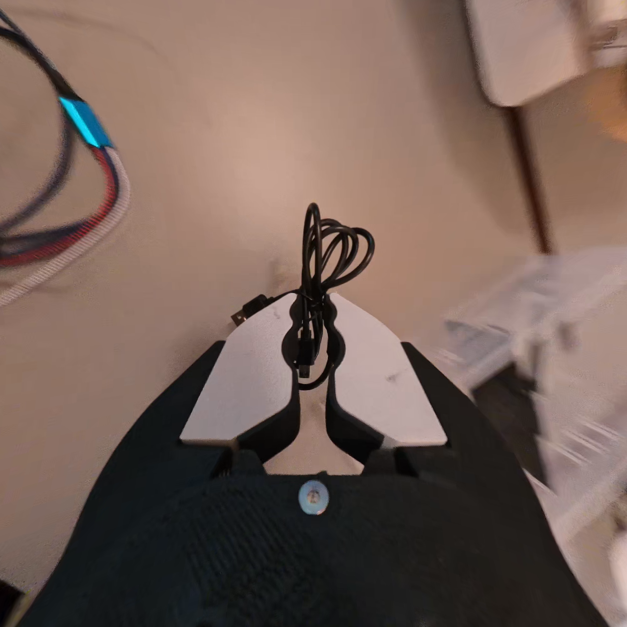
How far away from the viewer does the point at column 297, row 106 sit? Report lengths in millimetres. 203 mm
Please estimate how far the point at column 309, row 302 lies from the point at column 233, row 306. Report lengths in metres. 0.097 m
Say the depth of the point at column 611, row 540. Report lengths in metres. 0.460 m
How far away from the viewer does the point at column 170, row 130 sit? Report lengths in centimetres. 18.4 cm
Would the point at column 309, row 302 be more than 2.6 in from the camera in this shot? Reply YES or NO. YES
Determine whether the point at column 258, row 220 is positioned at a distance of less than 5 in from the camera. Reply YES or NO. NO
